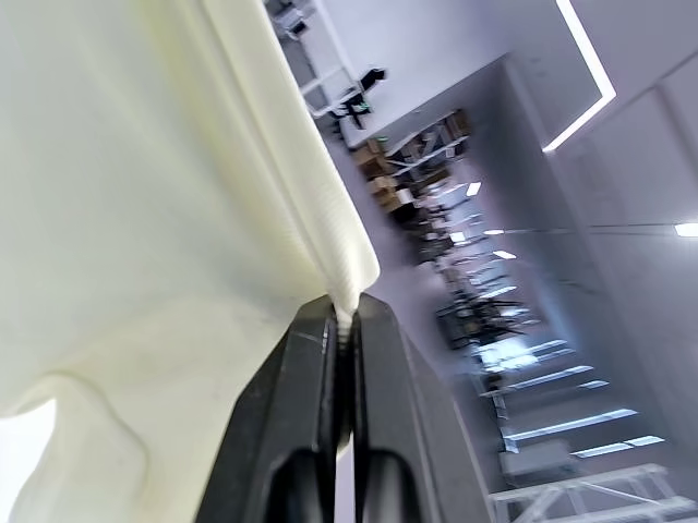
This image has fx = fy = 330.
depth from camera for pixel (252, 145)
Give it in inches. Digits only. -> 3.2
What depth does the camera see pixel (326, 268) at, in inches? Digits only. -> 3.2
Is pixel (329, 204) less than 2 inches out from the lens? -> No
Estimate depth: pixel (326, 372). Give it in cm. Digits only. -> 6.5
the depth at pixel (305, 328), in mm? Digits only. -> 72
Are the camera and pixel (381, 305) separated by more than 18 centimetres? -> No
